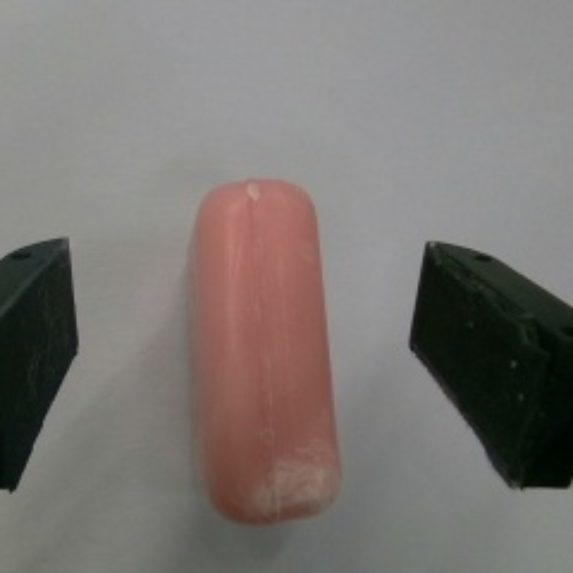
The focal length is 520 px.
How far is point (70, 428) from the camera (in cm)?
15.6
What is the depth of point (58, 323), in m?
0.100
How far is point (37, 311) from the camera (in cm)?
9.0
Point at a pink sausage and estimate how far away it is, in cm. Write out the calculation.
Position in the image: (261, 352)
Endpoints: (243, 183), (274, 520)
Apparent size = sqrt((274 - 243)^2 + (520 - 183)^2) = 338 px
Physical size ≈ 7.6 cm
Distance = focal length * physical size / apparent size = 520 * 7.6 / 338 = 11.7 cm
